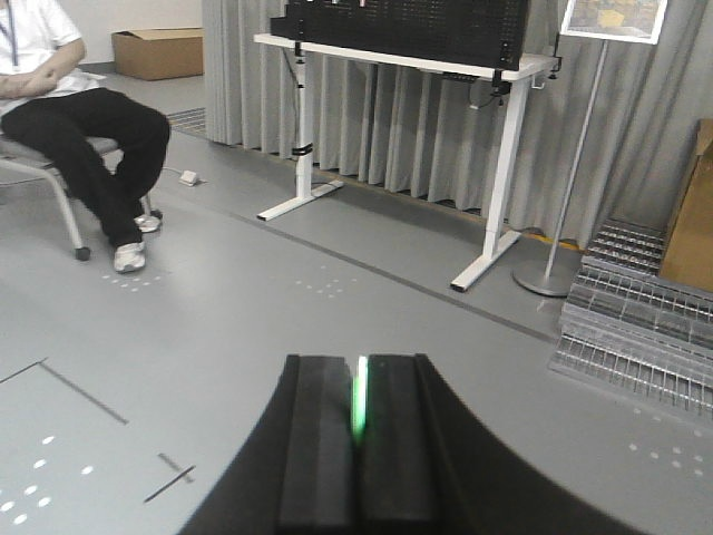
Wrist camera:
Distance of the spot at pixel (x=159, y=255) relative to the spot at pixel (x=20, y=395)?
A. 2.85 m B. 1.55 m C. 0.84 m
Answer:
C
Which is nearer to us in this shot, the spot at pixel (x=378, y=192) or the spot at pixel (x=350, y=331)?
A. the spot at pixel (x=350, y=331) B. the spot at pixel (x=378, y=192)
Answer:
A
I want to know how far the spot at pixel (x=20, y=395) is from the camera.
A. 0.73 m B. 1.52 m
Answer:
B
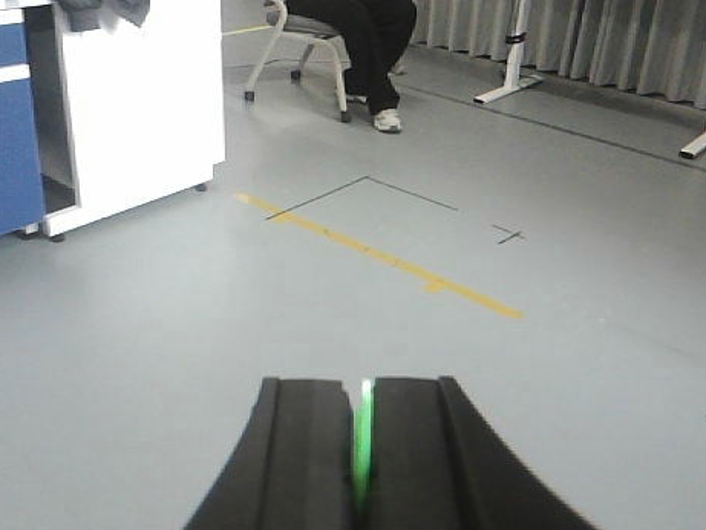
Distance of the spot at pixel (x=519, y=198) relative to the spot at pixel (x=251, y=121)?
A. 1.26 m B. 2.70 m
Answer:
A
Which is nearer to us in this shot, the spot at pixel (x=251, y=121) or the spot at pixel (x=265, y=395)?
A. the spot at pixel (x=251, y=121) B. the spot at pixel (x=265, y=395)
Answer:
B
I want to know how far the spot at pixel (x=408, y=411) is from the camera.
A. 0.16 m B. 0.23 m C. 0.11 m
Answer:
C
